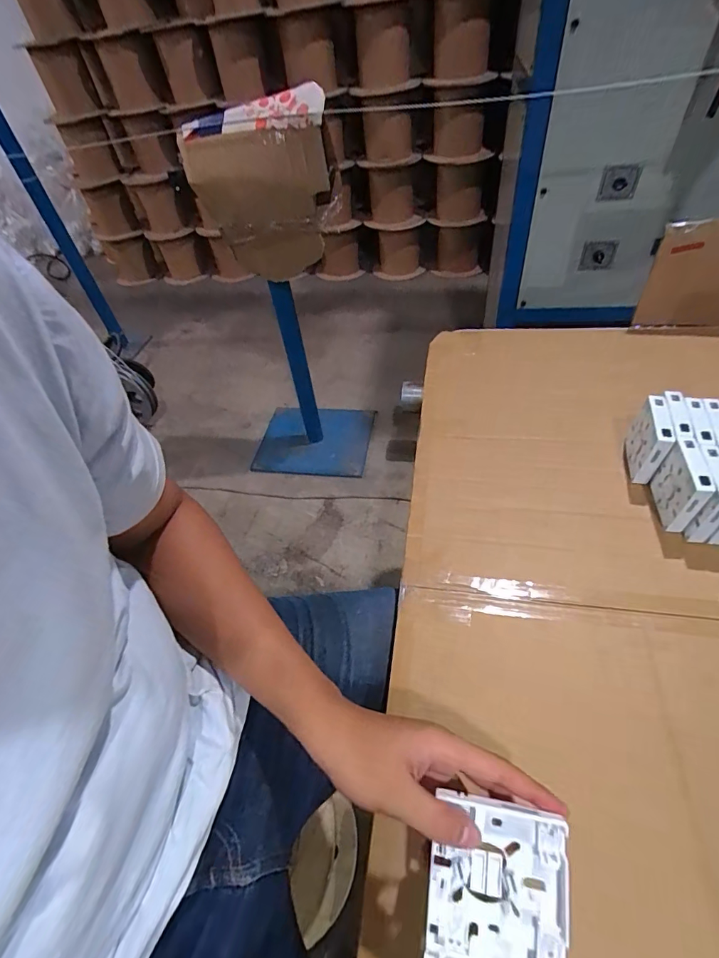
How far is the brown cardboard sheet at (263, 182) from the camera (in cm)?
106.2
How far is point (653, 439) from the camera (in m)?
0.583
